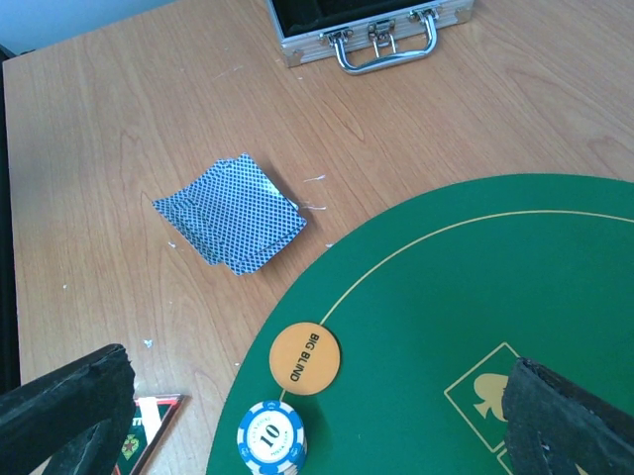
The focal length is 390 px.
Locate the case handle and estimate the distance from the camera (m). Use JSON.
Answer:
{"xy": [388, 62], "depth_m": 0.390}

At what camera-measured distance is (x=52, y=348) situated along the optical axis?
11.61 inches

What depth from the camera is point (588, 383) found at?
244 mm

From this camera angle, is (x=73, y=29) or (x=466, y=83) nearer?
(x=466, y=83)

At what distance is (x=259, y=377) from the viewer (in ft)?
0.874

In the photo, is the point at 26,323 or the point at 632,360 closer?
the point at 632,360

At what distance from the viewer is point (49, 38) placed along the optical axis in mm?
521

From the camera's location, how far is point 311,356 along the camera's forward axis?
0.873ft

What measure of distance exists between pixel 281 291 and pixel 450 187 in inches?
6.38

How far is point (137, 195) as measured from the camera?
13.97 inches

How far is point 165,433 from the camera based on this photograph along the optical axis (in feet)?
0.848

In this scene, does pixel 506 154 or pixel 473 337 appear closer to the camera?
pixel 473 337

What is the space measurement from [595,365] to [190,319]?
281mm

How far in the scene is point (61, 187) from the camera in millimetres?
369

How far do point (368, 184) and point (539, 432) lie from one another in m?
0.267

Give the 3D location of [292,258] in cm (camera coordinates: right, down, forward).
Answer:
(-1.9, 1.8, 30.8)

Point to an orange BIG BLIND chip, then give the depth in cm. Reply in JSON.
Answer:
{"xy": [304, 359], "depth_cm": 26.5}

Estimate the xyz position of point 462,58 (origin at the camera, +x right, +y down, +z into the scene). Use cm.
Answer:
(14.8, -18.0, 39.2)

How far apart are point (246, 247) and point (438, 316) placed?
148 mm
